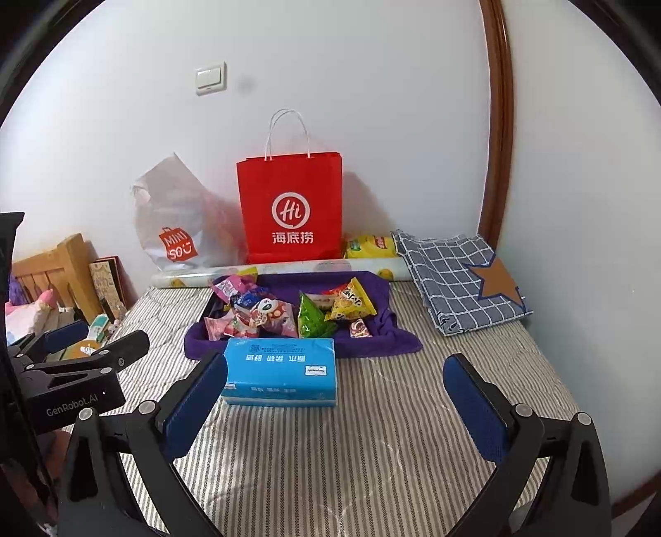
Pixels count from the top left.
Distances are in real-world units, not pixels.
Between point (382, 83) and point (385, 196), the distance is 318mm.
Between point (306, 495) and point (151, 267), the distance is 829mm.
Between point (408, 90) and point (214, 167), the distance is 549mm.
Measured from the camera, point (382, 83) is 492mm away.
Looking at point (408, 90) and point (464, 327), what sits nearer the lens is point (464, 327).
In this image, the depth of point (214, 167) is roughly 574mm.
